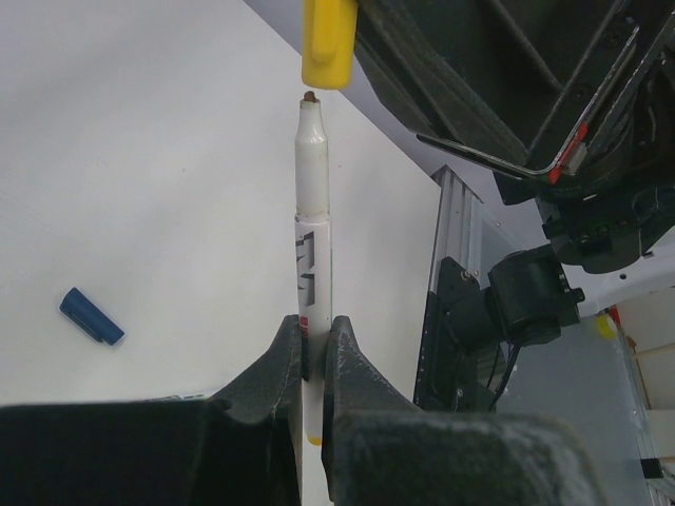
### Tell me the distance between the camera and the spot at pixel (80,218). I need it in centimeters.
approx. 27.8 cm

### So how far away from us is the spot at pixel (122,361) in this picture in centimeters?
approx. 25.8 cm

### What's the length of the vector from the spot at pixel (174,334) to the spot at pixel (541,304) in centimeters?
approx. 32.1 cm

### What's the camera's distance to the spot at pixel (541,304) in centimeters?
approx. 38.5 cm

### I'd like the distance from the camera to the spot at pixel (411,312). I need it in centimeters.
approx. 46.8 cm

